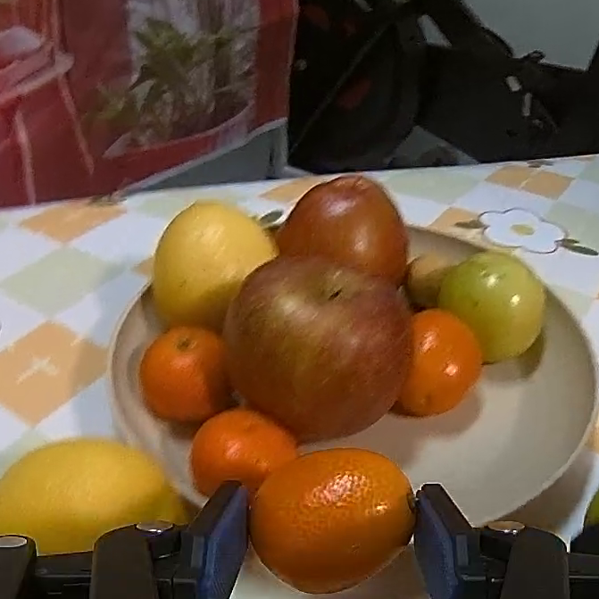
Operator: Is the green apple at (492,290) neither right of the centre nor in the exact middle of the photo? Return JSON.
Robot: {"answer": "no"}
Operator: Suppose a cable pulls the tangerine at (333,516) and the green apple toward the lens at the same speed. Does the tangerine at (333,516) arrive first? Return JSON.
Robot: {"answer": "yes"}
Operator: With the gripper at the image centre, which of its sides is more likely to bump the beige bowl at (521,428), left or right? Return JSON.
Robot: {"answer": "right"}
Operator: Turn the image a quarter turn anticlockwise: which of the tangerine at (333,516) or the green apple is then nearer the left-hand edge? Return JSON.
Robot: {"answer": "the green apple"}
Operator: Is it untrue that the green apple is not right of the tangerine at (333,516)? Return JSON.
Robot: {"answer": "yes"}
